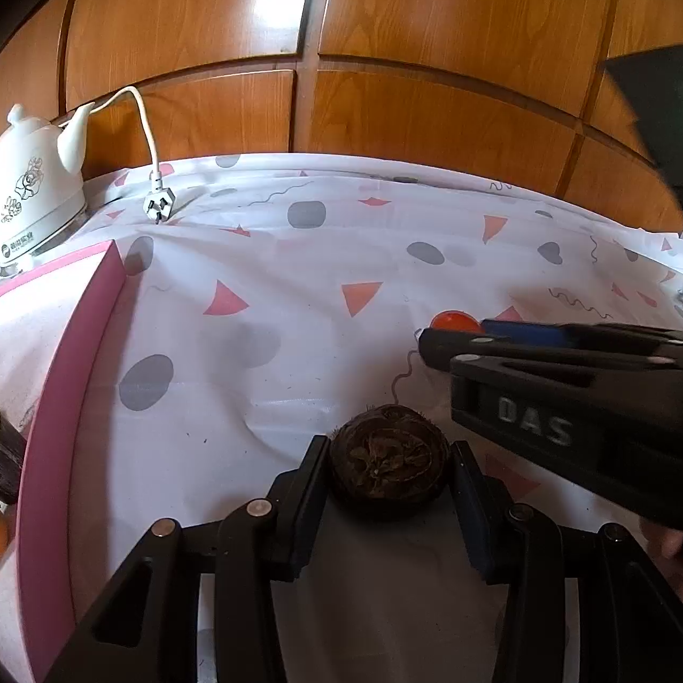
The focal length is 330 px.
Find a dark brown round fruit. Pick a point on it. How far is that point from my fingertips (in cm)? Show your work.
Where the fingertips would meet: pixel (387, 446), depth ≈ 13.1 cm
Dark brown round fruit: pixel (389, 455), depth ≈ 10.3 cm
Ahead = object depth − fingertip depth = 10.3 − 13.1 = -2.8 cm
Right of the fingertips ≈ 0.1 cm
Down from the fingertips ≈ -0.4 cm
Distance = √(ahead² + right² + down²) = √((-2.8)² + 0.1² + (-0.4)²) = 2.8 cm
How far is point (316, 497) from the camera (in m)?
0.092
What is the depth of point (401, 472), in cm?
9.9
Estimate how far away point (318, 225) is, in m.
0.241
